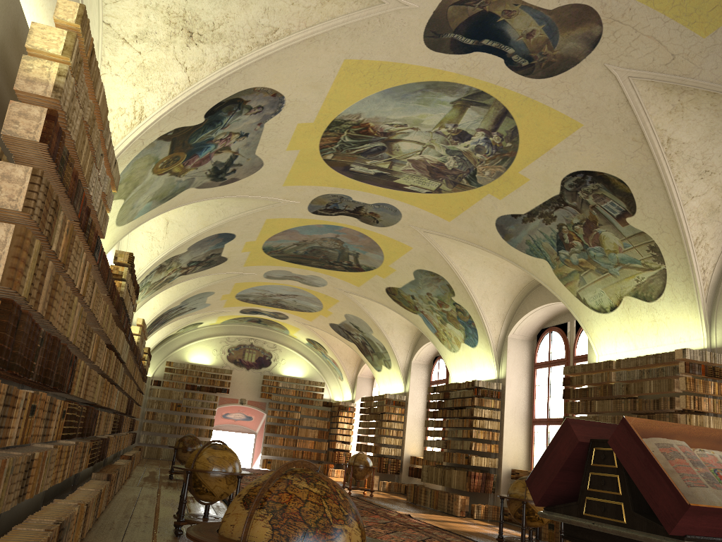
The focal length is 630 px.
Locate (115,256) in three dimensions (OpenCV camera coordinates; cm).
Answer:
(-484, -53, 1231)

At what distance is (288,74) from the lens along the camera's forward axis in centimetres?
952

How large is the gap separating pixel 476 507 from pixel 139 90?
13.7 meters

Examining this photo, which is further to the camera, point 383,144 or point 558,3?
point 383,144

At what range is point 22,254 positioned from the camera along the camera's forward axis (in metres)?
4.61

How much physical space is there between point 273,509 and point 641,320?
11.4 metres

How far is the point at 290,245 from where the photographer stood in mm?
19620

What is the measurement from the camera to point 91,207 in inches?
284

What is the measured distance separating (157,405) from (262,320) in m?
6.72

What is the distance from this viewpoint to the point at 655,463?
415 centimetres

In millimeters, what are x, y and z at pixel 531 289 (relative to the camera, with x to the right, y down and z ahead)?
(4922, 178, 17994)

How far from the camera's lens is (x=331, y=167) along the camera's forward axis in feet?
44.9

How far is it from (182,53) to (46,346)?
454cm

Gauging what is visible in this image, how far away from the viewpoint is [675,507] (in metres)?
3.93

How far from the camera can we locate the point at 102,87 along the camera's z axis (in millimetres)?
6297

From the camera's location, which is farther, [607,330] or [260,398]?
[260,398]

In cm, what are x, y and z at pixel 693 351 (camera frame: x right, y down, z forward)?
(583, 120, 1097)

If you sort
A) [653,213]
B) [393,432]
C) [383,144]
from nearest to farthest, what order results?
[653,213] < [383,144] < [393,432]

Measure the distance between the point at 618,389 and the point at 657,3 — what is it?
733 cm

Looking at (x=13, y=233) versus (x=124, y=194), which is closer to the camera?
(x=13, y=233)

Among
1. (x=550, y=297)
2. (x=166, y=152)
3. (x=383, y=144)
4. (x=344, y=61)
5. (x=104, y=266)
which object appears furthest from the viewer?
(x=550, y=297)

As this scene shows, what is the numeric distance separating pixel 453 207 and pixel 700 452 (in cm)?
1085

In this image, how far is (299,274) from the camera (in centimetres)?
2317
